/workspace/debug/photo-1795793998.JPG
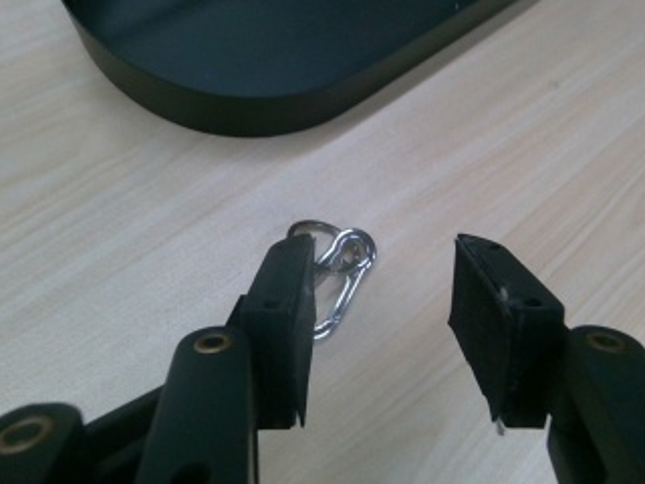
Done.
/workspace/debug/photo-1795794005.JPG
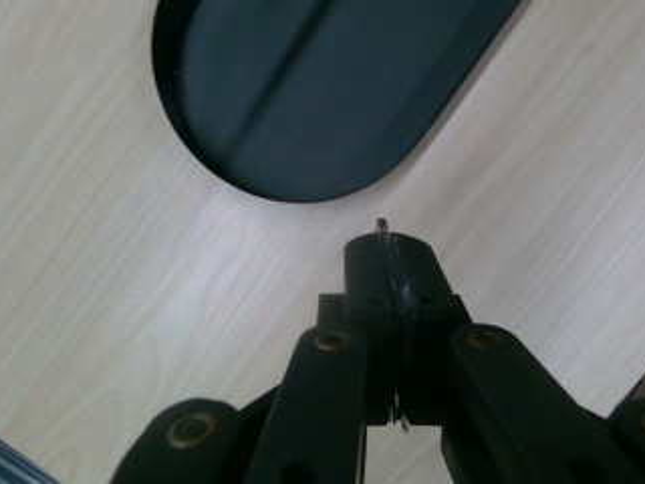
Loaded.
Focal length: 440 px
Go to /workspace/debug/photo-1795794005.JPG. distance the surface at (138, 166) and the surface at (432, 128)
~0.17 metres
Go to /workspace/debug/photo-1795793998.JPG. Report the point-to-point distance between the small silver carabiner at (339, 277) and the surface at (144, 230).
~0.08 metres
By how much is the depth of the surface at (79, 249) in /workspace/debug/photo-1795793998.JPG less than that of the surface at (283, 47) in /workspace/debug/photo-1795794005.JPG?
0.08 metres
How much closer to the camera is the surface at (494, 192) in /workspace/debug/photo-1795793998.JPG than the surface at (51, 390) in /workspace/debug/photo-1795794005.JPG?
0.08 metres
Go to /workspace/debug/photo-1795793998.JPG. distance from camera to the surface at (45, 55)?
~0.19 metres
